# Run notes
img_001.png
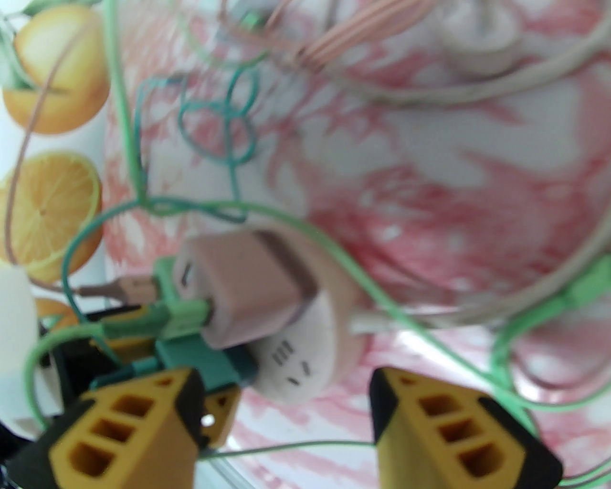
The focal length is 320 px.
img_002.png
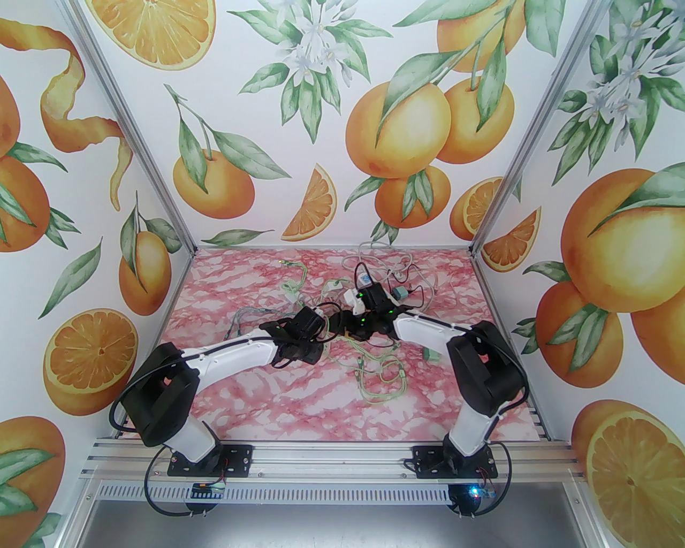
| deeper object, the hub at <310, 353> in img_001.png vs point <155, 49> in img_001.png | point <155, 49> in img_001.png |
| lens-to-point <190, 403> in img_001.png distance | 3 inches |
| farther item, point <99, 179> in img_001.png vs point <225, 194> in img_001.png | point <99, 179> in img_001.png |
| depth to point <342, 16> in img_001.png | 5 inches |
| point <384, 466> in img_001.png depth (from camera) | 3 inches |
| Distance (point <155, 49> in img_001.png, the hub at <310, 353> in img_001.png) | 14 inches |
